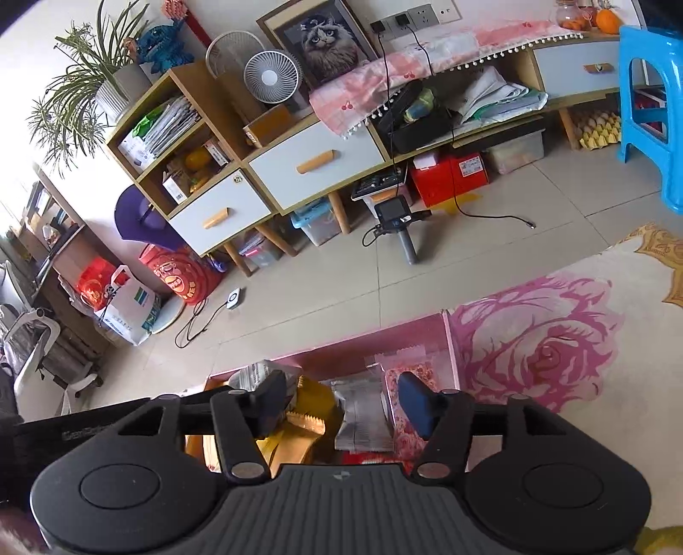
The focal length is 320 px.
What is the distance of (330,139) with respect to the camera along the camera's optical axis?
826mm

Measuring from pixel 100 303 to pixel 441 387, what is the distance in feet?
5.585

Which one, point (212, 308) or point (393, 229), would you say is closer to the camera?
point (393, 229)

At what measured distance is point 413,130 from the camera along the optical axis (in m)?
0.780

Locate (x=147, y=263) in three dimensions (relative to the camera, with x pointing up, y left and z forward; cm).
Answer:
(17.2, 88.1, 123.2)

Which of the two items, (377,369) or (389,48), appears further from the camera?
(389,48)

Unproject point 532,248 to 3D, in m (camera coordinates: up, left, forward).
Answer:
(0.129, -0.457, 0.663)

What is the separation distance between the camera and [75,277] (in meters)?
1.326

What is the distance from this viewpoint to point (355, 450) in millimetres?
181

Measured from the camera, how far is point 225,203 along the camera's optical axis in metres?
0.974

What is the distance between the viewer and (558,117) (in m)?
0.765

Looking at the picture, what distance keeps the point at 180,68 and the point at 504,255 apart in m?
1.075

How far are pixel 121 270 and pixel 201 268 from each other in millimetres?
502

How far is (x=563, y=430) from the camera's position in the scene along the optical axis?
62 mm

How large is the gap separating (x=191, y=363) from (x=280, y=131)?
876mm

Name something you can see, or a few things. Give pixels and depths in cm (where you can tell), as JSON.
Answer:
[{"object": "floral tablecloth", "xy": [533, 349], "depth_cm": 20.6}, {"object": "pink snack box", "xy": [341, 354], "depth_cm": 25.3}, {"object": "silver packet", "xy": [363, 414]}]

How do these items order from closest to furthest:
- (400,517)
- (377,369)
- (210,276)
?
(400,517) → (377,369) → (210,276)

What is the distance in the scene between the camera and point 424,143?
812mm
